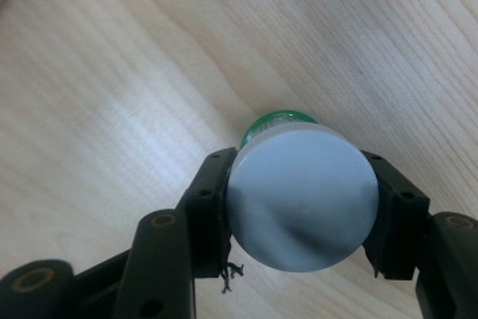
The small bottle: how wide? 0.041 meters.
